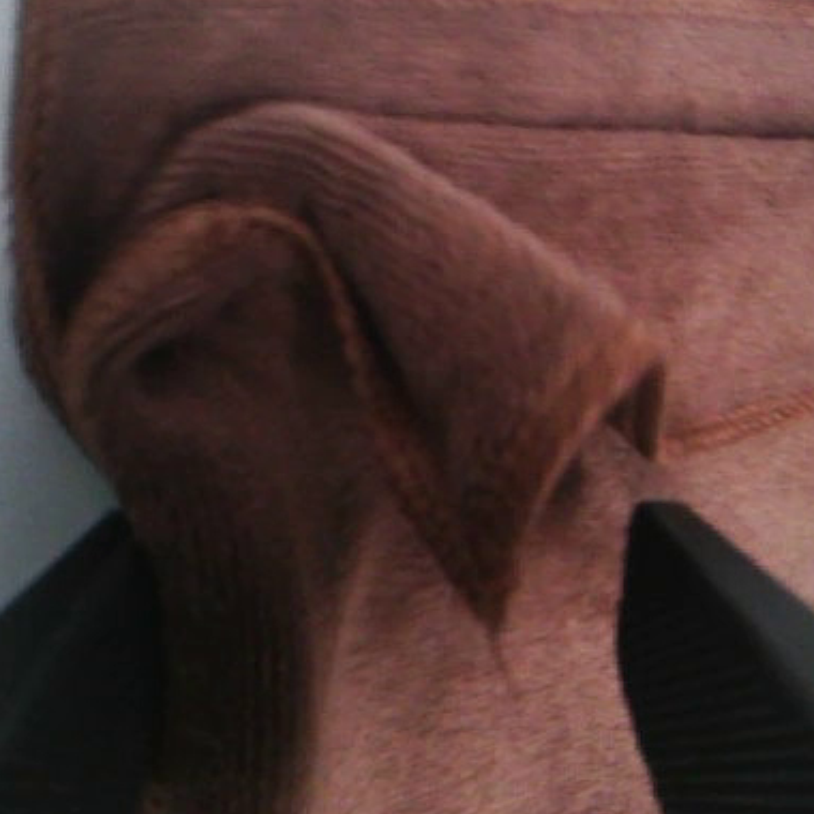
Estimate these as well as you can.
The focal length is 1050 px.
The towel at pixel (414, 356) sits 2.7 centimeters from the gripper's fingertips.
